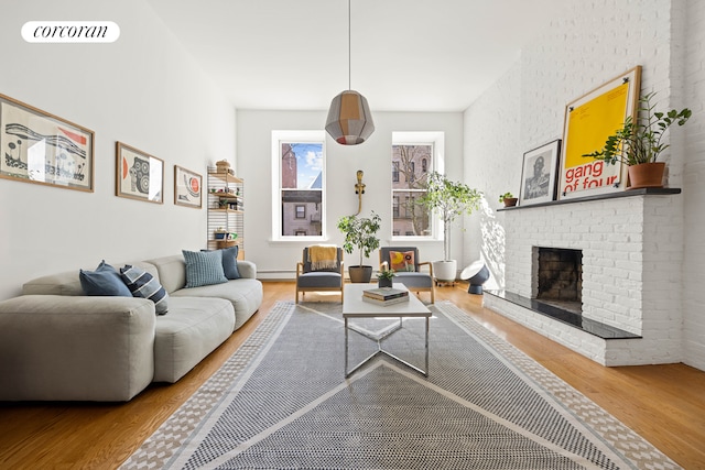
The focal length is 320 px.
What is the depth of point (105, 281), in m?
2.13
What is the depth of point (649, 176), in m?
2.27
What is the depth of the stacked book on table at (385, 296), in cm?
254.3
